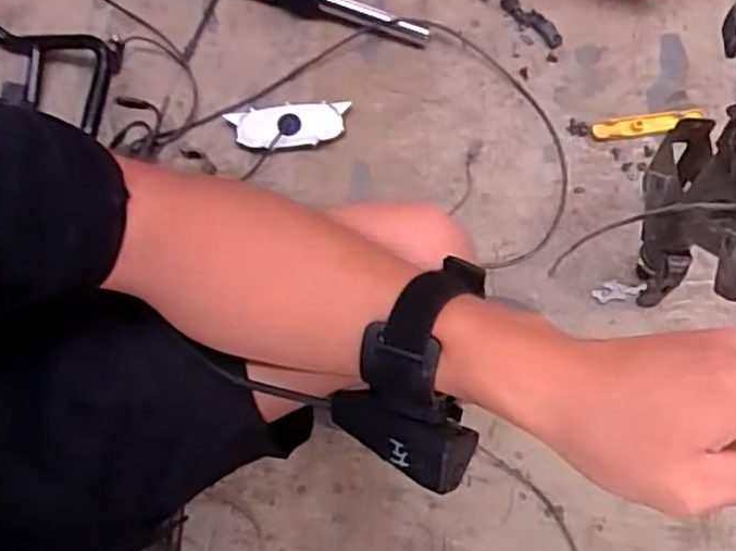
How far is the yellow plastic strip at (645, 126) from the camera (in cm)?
94.1
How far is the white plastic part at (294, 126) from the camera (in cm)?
89.3
